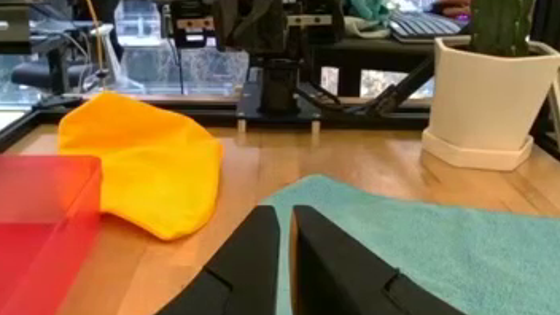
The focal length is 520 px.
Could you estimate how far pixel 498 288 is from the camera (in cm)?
41.6

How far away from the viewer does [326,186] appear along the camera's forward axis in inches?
22.24

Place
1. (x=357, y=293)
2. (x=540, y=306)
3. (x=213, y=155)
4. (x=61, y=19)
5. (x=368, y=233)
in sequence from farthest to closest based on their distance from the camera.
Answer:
(x=61, y=19) → (x=213, y=155) → (x=368, y=233) → (x=540, y=306) → (x=357, y=293)

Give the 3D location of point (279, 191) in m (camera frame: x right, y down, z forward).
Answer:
(-0.002, 0.036, 0.551)

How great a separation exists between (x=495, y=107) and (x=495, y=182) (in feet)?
0.279

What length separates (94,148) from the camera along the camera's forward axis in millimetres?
621

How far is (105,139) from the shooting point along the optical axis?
624 millimetres

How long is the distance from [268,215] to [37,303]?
28.4cm

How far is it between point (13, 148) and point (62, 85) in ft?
5.898

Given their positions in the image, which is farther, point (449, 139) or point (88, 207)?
point (449, 139)

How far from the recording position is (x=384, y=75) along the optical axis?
3.800 ft

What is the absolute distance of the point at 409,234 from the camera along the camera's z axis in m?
0.488

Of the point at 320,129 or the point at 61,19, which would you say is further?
the point at 61,19

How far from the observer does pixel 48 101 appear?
2.685 ft

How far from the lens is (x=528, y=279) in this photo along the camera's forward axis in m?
0.430

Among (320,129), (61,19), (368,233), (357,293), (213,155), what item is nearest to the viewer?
(357,293)

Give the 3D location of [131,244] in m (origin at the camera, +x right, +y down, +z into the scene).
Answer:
(-0.136, 0.079, 0.460)

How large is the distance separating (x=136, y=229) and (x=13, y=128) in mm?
327

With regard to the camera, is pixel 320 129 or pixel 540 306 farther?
pixel 320 129

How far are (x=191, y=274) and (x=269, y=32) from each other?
26.5cm

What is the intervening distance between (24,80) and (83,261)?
2.842m

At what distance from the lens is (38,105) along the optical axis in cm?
79.9

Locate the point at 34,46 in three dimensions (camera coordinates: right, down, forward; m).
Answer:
(-0.944, -0.424, 1.889)
